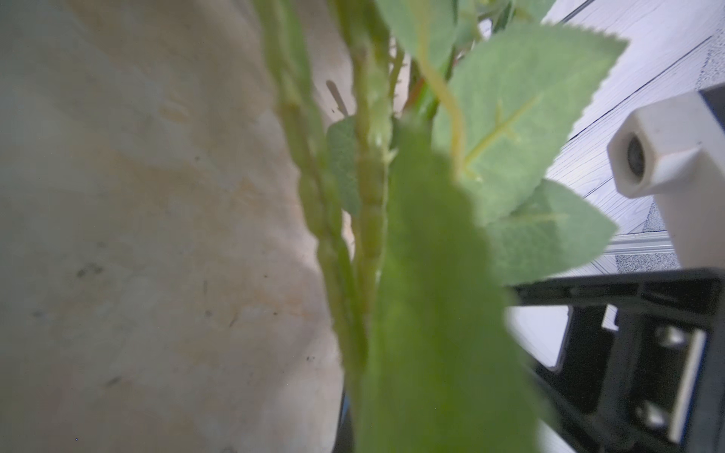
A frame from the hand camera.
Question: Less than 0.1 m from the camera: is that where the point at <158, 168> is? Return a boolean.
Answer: True

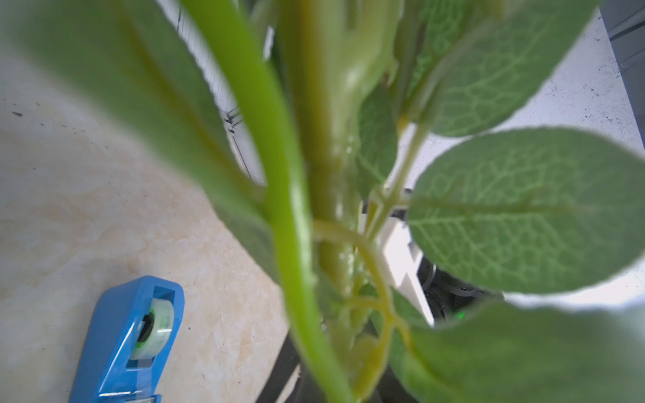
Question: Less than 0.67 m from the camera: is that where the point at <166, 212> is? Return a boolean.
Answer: True

